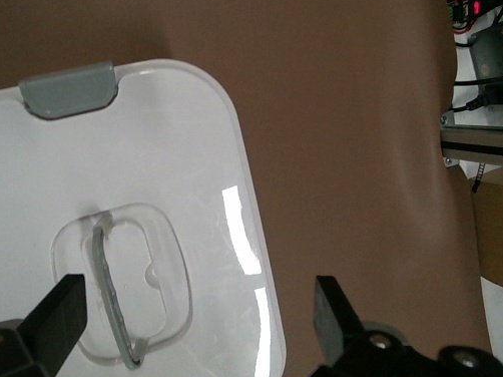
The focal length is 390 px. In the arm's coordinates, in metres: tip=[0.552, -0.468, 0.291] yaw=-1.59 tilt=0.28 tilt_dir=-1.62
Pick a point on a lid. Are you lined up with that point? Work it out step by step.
Lid: pixel (128, 195)
Going straight down, the gripper lands at: (160, 213)
Error right in the image ≈ -0.023 m
Error up in the image ≈ 0.016 m
Image right, in the arm's axes = (cos(yaw), sin(yaw)) = (cos(-1.59), sin(-1.59)) = (-0.019, -1.000)
Image up, in the arm's axes = (-sin(yaw), cos(yaw)) = (1.000, -0.019)
Move = error right · image right + error up · image up = -0.023 · (-0.019, -1.000) + 0.016 · (1.000, -0.019) = (0.016, 0.023) m
Target = tip + move = (0.552, -0.468) + (0.016, 0.023) = (0.568, -0.445) m
Distance to move = √(0.016² + 0.023²) = 0.028 m
Lined up (within 0.02 m)? 0.028 ≥ 0.02, so no
